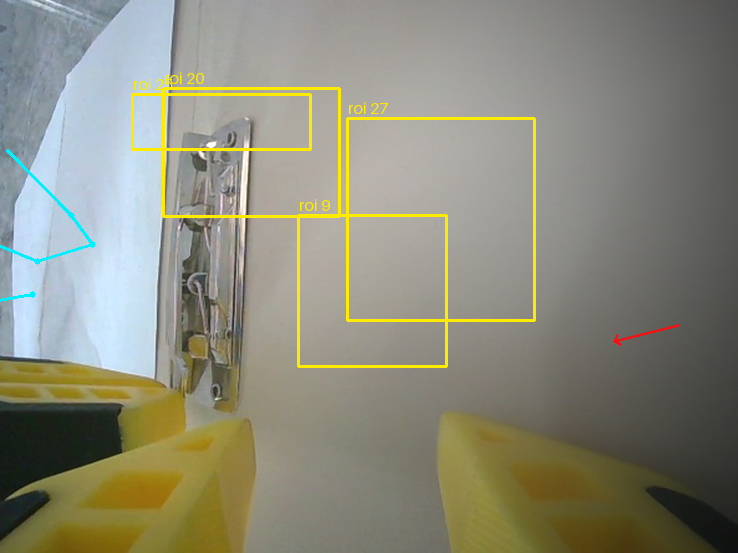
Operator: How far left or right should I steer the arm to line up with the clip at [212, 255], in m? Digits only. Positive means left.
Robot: 0.048
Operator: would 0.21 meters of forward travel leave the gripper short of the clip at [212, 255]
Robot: no
